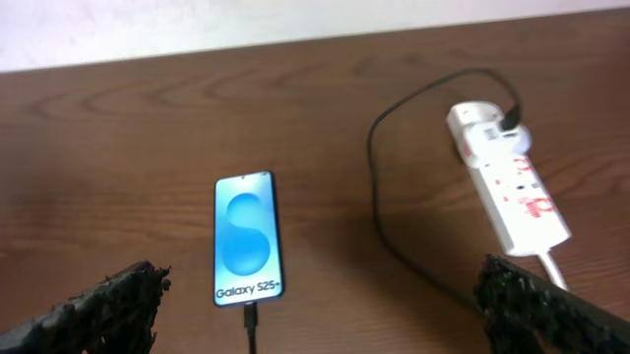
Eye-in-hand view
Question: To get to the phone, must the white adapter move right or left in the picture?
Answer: Left

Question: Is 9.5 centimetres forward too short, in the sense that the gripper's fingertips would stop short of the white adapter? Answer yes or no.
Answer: Yes

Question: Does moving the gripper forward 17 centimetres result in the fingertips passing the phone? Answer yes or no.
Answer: No

